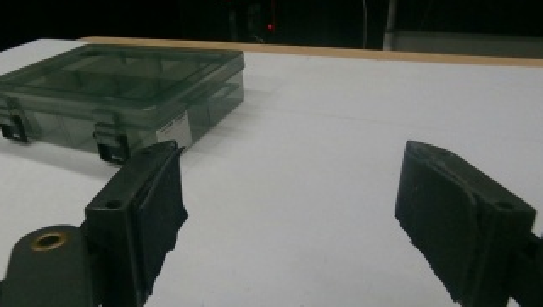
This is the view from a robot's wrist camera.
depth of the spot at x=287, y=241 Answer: Looks like 198 millimetres.
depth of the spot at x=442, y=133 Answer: Looks like 283 millimetres.
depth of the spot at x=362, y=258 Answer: Looks like 186 millimetres.
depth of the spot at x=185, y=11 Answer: Looks like 1715 millimetres.
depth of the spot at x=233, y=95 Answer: Looks like 331 millimetres.
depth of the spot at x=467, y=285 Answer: Looks like 77 millimetres.
